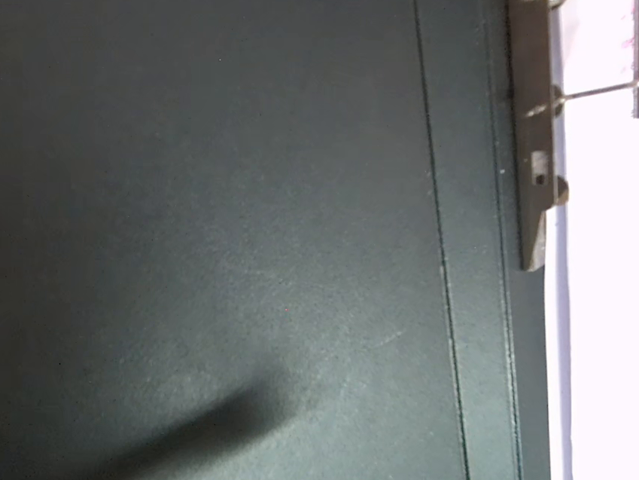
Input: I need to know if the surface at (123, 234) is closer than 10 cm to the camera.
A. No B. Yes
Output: B. Yes
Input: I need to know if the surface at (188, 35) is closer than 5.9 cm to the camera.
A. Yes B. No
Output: B. No
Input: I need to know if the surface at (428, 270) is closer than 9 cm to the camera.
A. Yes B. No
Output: B. No
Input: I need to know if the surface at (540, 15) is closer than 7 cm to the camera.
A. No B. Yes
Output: A. No
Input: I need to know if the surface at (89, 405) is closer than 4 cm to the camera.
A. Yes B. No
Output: B. No
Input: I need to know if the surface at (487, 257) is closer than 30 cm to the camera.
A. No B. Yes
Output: B. Yes
